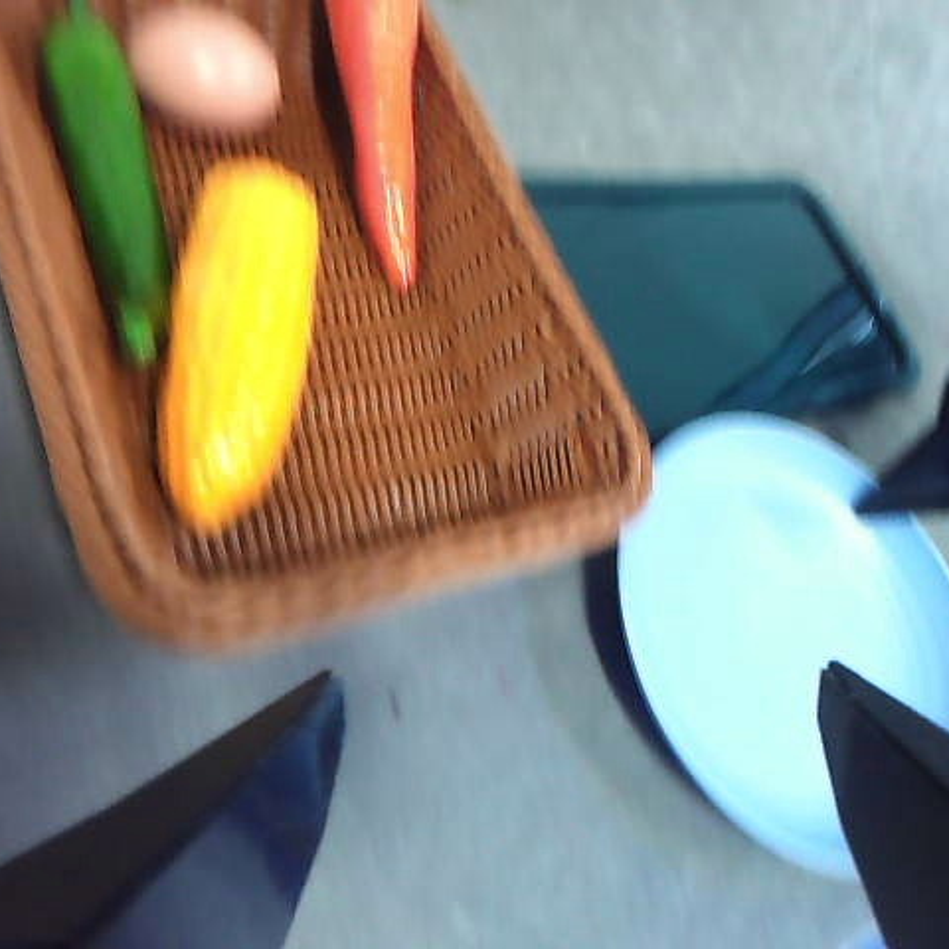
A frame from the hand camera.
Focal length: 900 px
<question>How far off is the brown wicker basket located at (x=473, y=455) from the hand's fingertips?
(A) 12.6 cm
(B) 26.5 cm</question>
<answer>B</answer>
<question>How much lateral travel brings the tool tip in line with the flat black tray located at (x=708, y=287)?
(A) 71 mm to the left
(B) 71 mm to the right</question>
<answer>B</answer>
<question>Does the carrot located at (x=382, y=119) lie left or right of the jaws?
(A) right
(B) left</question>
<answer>B</answer>
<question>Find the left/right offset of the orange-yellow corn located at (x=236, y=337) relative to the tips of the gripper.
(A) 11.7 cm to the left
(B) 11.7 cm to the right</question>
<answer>A</answer>
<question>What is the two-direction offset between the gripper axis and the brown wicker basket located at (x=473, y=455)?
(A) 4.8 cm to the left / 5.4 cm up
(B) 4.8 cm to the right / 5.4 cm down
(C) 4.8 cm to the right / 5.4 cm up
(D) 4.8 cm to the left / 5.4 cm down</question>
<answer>D</answer>
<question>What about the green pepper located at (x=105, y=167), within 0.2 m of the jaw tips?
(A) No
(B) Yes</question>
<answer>A</answer>
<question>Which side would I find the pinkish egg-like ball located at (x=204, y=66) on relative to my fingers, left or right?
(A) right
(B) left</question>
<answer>B</answer>
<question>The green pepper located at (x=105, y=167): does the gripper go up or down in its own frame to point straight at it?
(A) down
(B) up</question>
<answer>B</answer>
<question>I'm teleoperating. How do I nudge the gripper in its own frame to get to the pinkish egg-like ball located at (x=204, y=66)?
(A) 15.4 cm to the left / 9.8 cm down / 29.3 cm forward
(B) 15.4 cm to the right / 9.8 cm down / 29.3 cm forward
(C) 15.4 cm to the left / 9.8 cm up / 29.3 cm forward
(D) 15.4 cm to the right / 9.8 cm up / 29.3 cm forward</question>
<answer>C</answer>
